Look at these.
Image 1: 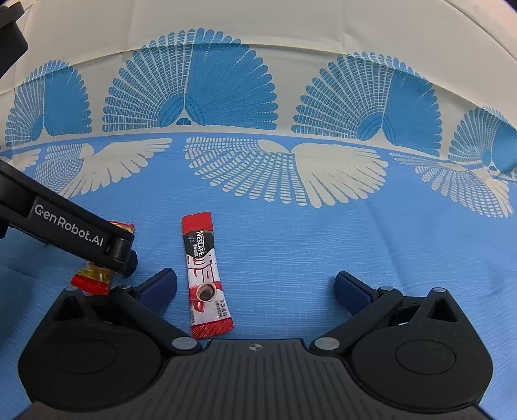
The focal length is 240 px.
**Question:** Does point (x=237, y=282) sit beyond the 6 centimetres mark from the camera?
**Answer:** Yes.

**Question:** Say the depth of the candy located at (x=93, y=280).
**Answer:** 13.4 centimetres.

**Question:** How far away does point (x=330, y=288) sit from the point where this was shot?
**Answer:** 14.2 centimetres.

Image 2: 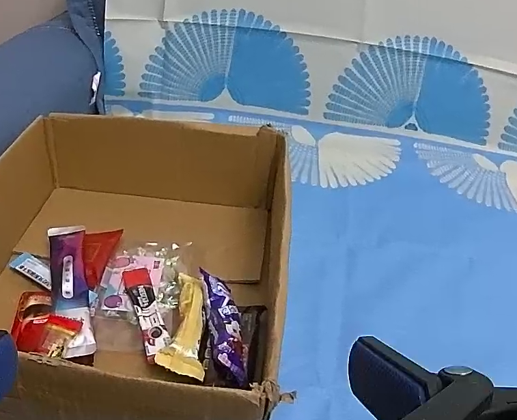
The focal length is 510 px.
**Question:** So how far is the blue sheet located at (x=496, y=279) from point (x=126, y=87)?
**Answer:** 61.0 centimetres.

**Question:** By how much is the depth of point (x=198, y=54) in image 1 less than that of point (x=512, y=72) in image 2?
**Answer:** 45.1 centimetres.

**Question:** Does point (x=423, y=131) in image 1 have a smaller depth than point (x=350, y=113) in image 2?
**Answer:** Yes.

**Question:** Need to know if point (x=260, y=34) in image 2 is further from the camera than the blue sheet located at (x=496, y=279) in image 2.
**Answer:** Yes.

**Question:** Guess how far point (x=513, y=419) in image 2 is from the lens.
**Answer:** 8.4 centimetres.

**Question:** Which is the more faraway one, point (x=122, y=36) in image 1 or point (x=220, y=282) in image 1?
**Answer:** Point (x=122, y=36) in image 1.

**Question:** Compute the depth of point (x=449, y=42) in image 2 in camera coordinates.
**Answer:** 72.5 centimetres.

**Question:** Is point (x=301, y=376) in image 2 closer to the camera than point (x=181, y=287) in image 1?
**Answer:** No.

